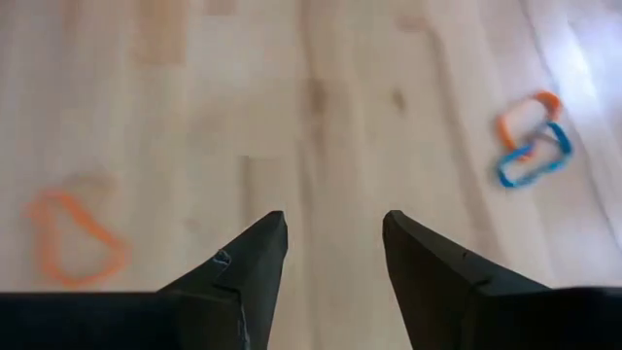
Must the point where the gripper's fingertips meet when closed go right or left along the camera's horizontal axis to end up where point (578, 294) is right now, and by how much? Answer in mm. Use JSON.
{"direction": "right", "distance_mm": 25}

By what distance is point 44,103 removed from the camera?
228mm

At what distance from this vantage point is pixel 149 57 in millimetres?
247

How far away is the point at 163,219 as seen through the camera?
0.211m

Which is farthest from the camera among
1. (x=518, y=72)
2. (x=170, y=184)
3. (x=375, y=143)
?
(x=518, y=72)

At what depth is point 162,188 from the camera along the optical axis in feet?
0.712

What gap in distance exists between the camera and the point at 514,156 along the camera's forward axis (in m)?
0.245

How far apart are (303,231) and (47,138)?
0.631ft

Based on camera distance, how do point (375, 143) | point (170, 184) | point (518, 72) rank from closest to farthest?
point (170, 184)
point (375, 143)
point (518, 72)

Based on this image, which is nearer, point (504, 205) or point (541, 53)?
point (504, 205)

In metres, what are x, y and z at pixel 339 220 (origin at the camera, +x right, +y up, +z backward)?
(0.021, -0.032, -0.220)

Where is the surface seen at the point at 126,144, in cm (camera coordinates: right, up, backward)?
(-13.0, 2.1, -22.4)

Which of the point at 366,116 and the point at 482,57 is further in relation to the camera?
the point at 482,57

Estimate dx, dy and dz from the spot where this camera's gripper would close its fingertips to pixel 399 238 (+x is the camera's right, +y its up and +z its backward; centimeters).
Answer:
(1.5, 0.0, 1.9)

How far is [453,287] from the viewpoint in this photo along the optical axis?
6.6 centimetres

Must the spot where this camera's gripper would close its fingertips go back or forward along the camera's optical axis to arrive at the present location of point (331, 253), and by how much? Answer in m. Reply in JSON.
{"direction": "forward", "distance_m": 0.104}

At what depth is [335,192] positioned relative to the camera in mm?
226

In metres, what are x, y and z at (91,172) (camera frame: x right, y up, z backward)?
(-0.150, 0.001, -0.216)

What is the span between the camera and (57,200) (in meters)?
0.209

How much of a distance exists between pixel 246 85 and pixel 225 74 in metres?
0.019

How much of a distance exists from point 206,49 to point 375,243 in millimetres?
199

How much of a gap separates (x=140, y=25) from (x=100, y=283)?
0.198 metres

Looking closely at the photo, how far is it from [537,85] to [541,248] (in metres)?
0.140

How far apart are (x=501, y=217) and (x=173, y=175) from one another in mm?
238

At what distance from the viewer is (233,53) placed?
0.834 ft

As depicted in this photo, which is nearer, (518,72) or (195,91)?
(195,91)

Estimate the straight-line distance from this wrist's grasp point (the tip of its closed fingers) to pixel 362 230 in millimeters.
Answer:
115
